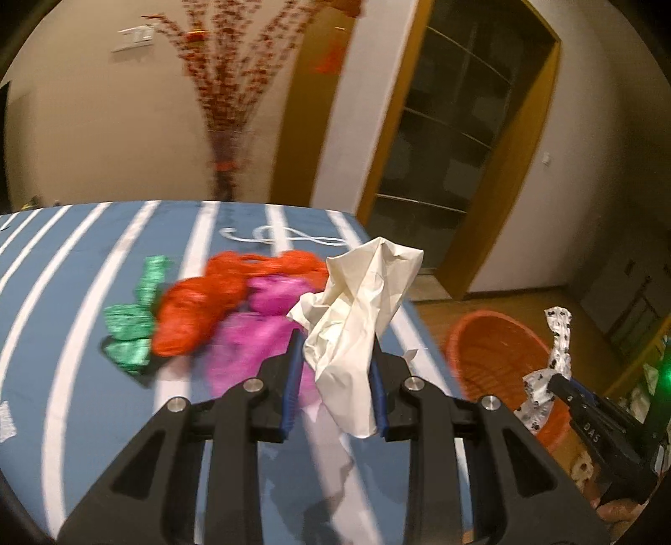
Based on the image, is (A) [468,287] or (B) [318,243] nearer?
(B) [318,243]

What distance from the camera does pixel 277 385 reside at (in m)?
0.077

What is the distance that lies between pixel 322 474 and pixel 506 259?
6.715 feet

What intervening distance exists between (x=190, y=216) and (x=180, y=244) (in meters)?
0.096

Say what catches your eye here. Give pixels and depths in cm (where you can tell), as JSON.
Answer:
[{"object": "magenta bag", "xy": [260, 330], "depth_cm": 21.6}, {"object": "crumpled cream plastic bag", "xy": [360, 310], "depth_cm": 10.3}, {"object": "orange bag", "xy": [201, 310], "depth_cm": 21.7}, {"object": "blue striped table", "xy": [84, 260]}, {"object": "green wrapper", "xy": [134, 323], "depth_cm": 19.4}]

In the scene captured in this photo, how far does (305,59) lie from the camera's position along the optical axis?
617 millimetres

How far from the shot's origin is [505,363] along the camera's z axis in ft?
1.390

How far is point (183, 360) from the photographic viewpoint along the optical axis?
0.208 meters

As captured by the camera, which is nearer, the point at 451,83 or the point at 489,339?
the point at 489,339

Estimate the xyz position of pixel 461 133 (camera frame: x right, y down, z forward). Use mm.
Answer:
(759, -839, 1228)

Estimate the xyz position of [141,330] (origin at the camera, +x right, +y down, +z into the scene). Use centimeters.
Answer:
(-18.5, 5.4, 19.3)

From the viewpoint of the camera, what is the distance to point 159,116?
1.966 feet

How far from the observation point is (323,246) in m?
0.434

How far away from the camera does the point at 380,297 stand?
0.339 feet

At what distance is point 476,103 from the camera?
110.7cm

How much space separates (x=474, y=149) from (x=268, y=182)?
1.289m

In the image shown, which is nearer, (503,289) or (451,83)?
(451,83)

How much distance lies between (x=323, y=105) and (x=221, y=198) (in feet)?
1.594
